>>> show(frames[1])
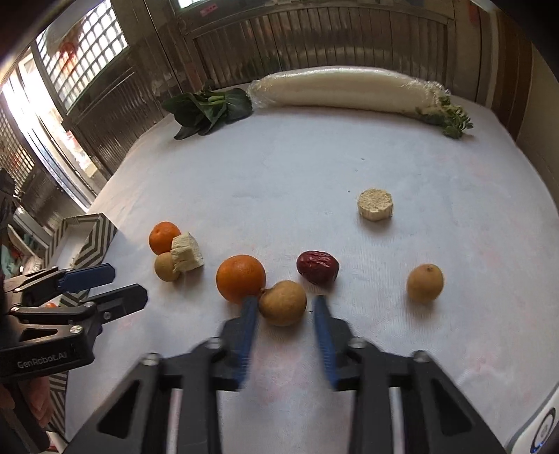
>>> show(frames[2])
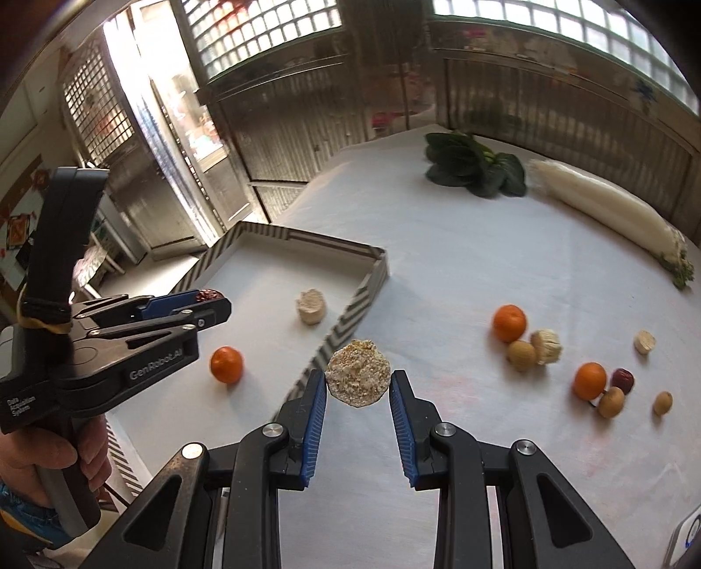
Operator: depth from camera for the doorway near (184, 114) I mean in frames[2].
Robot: About 119.9 cm.
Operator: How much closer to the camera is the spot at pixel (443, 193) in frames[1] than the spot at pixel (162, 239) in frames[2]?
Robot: 165.6 cm.
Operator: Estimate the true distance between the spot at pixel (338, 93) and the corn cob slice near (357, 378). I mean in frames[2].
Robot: About 73.0 cm.
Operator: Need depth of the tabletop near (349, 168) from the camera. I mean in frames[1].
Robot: About 19.3 cm.
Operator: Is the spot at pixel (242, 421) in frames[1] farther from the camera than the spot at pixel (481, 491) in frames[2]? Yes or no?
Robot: Yes.
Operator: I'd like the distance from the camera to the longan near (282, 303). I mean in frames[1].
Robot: About 11.6 cm.
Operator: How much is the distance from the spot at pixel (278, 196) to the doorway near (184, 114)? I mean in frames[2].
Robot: About 120.7 cm.
